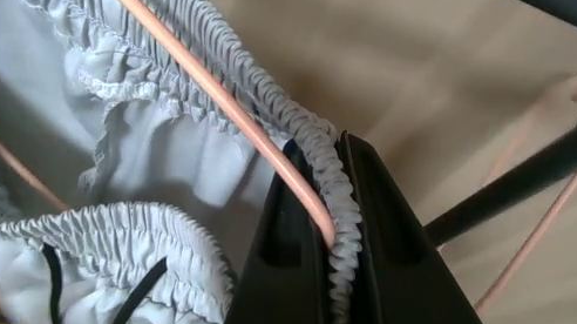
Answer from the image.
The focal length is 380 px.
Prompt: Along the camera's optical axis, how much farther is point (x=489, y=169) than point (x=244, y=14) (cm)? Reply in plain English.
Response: Relative to point (x=244, y=14), point (x=489, y=169) is further back by 19.6 cm.

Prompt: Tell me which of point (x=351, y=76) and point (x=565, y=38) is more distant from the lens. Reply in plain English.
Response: Measured from the camera, the farther of point (x=351, y=76) and point (x=565, y=38) is point (x=351, y=76).

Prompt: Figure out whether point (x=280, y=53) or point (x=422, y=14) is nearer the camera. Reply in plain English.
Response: Comparing how far point (x=422, y=14) and point (x=280, y=53) are from the camera, the nearer is point (x=422, y=14).

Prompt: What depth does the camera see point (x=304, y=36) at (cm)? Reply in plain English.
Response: Seen from the camera, point (x=304, y=36) lies at a depth of 49.5 cm.

